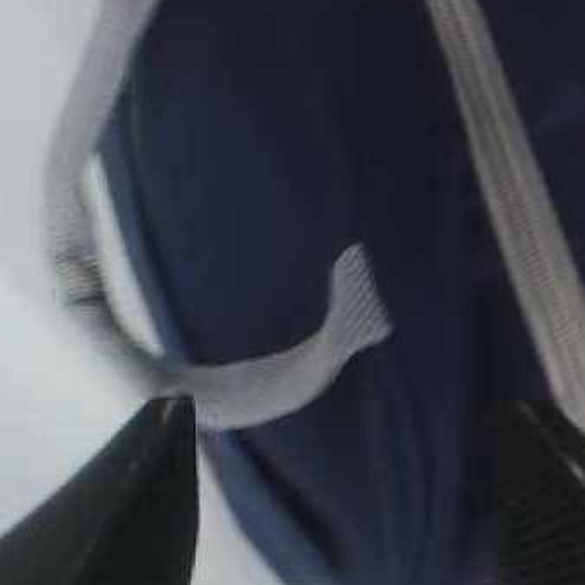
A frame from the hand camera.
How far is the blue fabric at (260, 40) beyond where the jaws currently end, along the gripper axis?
Roughly 11.1 centimeters.
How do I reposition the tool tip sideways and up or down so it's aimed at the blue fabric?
Left 2.1 centimeters, up 4.2 centimeters.
